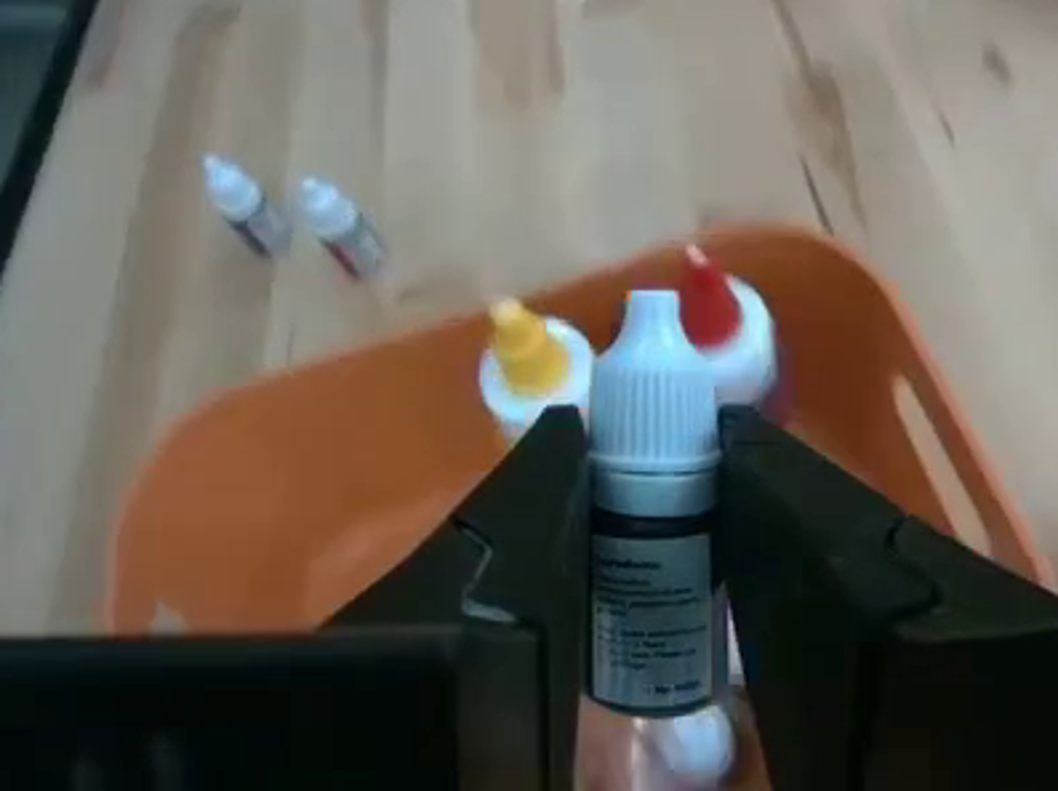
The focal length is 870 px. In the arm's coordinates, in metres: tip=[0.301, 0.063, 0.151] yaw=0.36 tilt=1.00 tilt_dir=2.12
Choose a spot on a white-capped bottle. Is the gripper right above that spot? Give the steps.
White-capped bottle: pixel (648, 502)
Spot straight below the gripper: (669, 456)
Offset right in the picture ≈ -0.001 m
Offset up in the picture ≈ -0.010 m
Picture right, in the arm's axes = (cos(yaw), sin(yaw)) = (cos(0.36), sin(0.36)) = (0.936, 0.352)
Picture up, in the arm's axes = (-sin(yaw), cos(yaw)) = (-0.352, 0.936)
Move = offset right * picture right + offset up * picture up = -0.001 * (0.936, 0.352) + (-0.010) * (-0.352, 0.936) = (0.003, -0.010) m
Goal = tip + move = (0.301, 0.063) + (0.003, -0.010) = (0.304, 0.053) m
Length of the move = sqrt(0.003^2 + (-0.010)^2) = 0.010 m
Lined up (within 0.02 m)? 0.010 < 0.02, so yes
